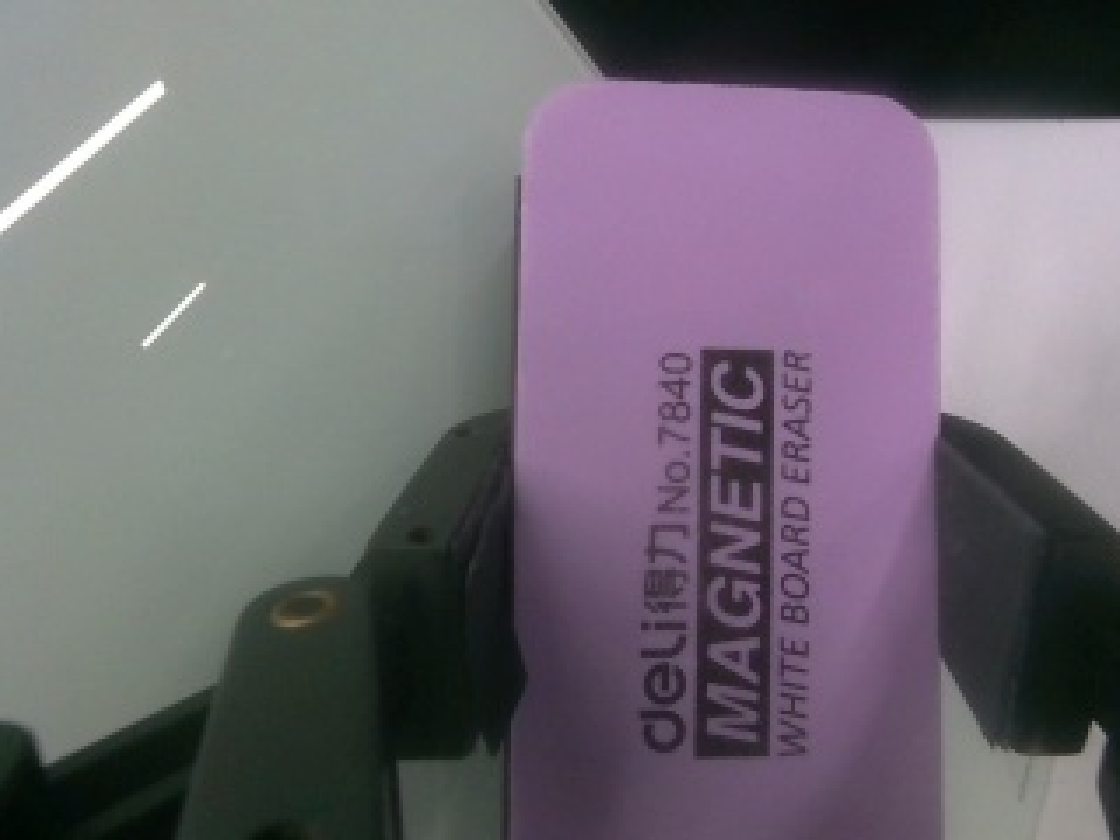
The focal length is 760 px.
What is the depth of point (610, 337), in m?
0.078
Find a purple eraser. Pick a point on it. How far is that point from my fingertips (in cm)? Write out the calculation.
Where the fingertips would meet: pixel (705, 470), depth ≈ 11.4 cm
Purple eraser: pixel (729, 306), depth ≈ 7.9 cm
Ahead = object depth − fingertip depth = 7.9 − 11.4 = -3.5 cm
Right of the fingertips ≈ 0.0 cm
Down from the fingertips ≈ -1.9 cm
Straight-line distance = √(ahead² + right² + down²) = √((-3.5)² + 0.0² + (-1.9)²) = 4.0 cm
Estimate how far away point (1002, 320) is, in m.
0.335
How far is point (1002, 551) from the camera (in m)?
0.070
